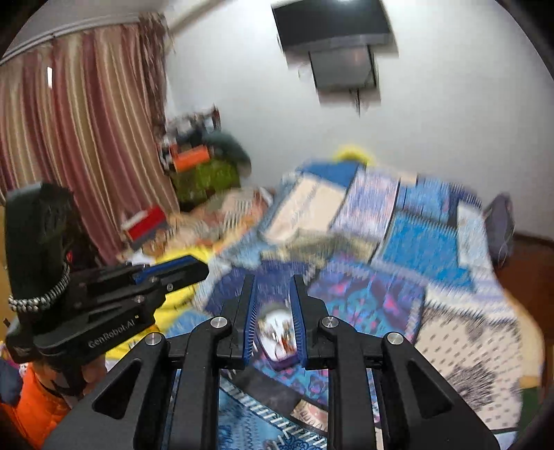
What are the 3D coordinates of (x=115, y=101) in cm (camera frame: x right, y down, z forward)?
(-136.2, -112.5, 125.8)

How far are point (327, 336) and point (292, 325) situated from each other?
0.785 feet

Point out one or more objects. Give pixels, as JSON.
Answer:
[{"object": "striped curtain", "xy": [79, 138]}]

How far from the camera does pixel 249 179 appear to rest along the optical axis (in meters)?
1.923

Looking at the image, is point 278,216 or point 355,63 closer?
point 278,216

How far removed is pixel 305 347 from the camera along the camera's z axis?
0.070 meters

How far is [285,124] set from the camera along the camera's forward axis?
4.807 ft

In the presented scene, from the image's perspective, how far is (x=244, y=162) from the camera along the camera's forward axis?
180.0cm

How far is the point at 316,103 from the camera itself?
1.258 metres

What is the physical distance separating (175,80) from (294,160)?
1556 millimetres

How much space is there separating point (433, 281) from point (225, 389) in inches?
16.70

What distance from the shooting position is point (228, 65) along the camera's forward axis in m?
1.360

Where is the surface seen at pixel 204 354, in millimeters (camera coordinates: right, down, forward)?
(-22, 42, 60)

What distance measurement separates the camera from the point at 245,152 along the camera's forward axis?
1.764 m

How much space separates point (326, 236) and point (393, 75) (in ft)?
3.867

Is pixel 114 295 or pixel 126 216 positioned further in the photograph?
pixel 126 216

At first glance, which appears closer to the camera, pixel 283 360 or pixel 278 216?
pixel 283 360

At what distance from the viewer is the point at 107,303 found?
98 mm
